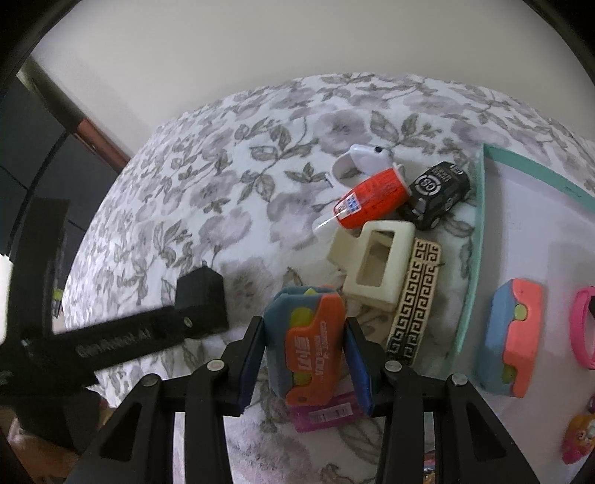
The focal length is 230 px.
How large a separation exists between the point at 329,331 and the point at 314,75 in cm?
43.6

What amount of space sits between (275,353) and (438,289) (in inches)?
4.30

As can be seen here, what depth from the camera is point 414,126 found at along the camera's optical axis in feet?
0.616

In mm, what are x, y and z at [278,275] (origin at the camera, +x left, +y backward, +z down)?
(18, -177, 10)

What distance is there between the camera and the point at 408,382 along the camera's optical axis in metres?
0.065

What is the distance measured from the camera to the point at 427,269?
126 mm

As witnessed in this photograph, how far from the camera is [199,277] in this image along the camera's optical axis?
6.75 inches

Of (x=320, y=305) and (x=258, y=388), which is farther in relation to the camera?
(x=258, y=388)

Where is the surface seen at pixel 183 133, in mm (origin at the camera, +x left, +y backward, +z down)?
(268, -412, -293)

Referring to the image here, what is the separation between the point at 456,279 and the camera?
0.128 meters

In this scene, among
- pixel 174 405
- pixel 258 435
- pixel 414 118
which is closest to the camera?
pixel 174 405

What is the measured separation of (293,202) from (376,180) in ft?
0.283

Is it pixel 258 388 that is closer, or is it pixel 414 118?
pixel 258 388

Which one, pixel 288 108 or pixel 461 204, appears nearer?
pixel 461 204

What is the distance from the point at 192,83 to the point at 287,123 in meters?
0.435

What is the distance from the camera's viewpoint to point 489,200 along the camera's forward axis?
0.133m

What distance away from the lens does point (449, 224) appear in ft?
0.472

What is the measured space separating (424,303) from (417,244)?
3.8cm

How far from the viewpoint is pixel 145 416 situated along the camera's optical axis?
0.153ft

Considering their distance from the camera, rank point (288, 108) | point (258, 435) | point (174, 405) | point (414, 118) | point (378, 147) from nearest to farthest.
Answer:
point (174, 405)
point (258, 435)
point (378, 147)
point (414, 118)
point (288, 108)

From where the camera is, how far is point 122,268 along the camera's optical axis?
0.280 m

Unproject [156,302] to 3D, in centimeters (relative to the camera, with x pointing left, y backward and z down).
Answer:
(16.2, -21.7, 4.5)

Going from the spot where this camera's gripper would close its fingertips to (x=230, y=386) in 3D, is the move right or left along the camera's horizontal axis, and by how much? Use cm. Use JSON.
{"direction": "left", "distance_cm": 2.6}

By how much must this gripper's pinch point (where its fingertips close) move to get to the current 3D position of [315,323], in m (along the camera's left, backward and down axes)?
(-0.006, 0.022, -0.007)

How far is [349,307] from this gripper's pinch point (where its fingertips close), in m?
0.037

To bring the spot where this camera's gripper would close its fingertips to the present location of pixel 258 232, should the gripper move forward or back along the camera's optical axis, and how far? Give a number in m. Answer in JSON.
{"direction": "forward", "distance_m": 0.073}

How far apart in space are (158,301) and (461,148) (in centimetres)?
35.5
